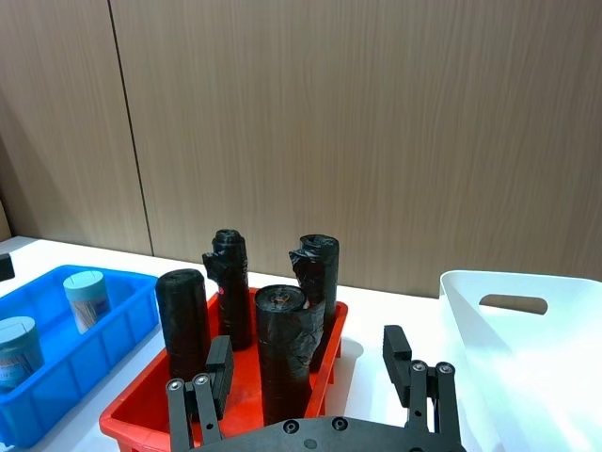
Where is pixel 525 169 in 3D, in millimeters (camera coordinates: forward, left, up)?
(495, -305, 78)

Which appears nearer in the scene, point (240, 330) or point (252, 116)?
point (240, 330)

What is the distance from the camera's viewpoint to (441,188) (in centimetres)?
54.0

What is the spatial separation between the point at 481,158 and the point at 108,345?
542 millimetres

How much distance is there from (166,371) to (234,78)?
0.432 metres

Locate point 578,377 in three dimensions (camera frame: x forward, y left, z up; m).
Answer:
(0.431, -0.328, -0.176)

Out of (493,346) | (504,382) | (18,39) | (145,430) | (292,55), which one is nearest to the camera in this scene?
(145,430)

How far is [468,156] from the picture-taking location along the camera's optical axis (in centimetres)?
51.2

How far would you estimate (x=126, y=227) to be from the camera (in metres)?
0.759

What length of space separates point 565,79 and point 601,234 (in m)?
0.211

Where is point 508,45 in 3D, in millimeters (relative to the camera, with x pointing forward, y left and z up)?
(453, -258, 224)

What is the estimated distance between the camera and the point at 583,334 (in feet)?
1.411

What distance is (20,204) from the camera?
0.830 metres

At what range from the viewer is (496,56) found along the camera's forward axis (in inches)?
18.16

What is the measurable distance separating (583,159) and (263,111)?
446 mm

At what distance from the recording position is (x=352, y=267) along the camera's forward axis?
0.632 metres

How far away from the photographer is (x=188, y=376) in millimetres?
361

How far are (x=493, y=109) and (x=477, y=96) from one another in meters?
0.027

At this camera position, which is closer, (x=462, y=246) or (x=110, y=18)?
(x=462, y=246)

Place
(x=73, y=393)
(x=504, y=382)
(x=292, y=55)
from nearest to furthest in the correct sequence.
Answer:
1. (x=73, y=393)
2. (x=504, y=382)
3. (x=292, y=55)

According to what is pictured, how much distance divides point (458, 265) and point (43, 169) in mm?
828

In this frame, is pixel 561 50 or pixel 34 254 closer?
pixel 561 50

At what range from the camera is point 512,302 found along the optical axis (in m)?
0.565
